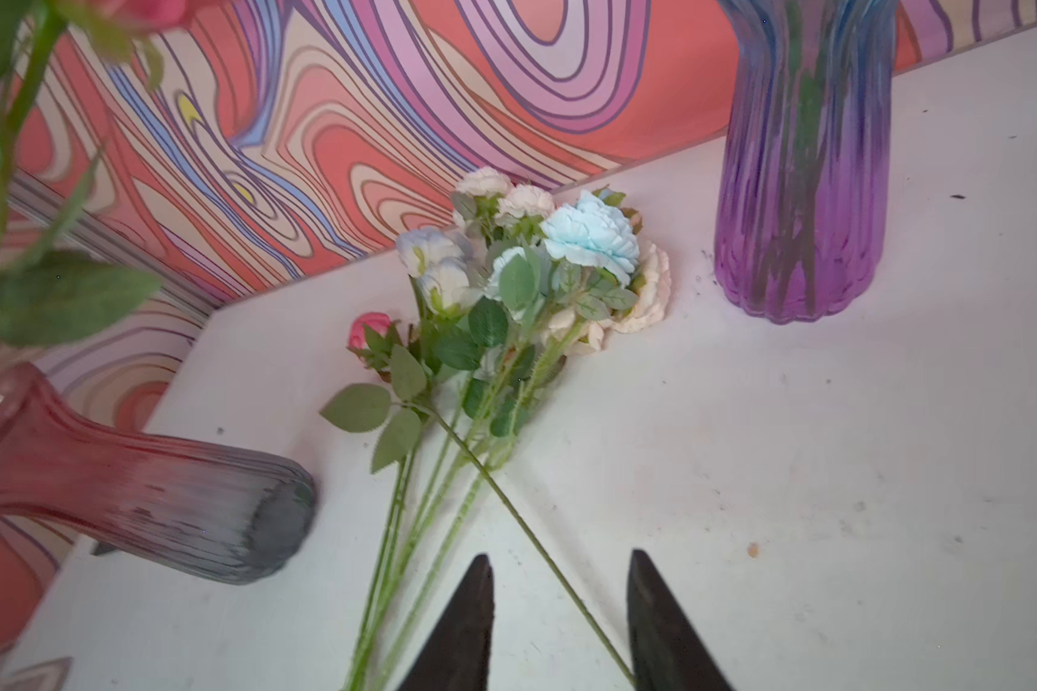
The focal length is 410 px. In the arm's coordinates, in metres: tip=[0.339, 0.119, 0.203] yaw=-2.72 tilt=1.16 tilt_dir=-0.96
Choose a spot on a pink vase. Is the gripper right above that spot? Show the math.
Pink vase: at (206, 508)
Where the gripper would land: (675, 631)
Offset right in the image ≈ -0.329 m
Offset up in the image ≈ 0.078 m
Image right, in the arm's axes = (cos(yaw), sin(yaw)) = (cos(-2.72), sin(-2.72)) = (-0.912, -0.409)
Image up, in the arm's axes = (-sin(yaw), cos(yaw)) = (0.409, -0.912)
Move = offset right × image right + offset up × image up = -0.329 × (-0.912, -0.409) + 0.078 × (0.409, -0.912) = (0.332, 0.063) m
Goal = tip + move = (0.339, 0.119) + (0.332, 0.063) = (0.671, 0.182) m
Distance to move = √(0.332² + 0.063²) = 0.338 m
Lined up (within 0.02 m)? 0.338 ≥ 0.02, so no
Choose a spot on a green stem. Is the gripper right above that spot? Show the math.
Green stem: at (432, 412)
Where the gripper would land: (675, 631)
Offset right in the image ≈ -0.172 m
Offset up in the image ≈ 0.151 m
Image right, in the arm's axes = (cos(yaw), sin(yaw)) = (cos(-2.72), sin(-2.72)) = (-0.912, -0.409)
Image up, in the arm's axes = (-sin(yaw), cos(yaw)) = (0.409, -0.912)
Move = offset right × image right + offset up × image up = -0.172 × (-0.912, -0.409) + 0.151 × (0.409, -0.912) = (0.219, -0.067) m
Goal = tip + move = (0.339, 0.119) + (0.219, -0.067) = (0.558, 0.052) m
Distance to move = √(0.219² + (-0.067)²) = 0.229 m
Lined up (within 0.02 m)? 0.229 ≥ 0.02, so no
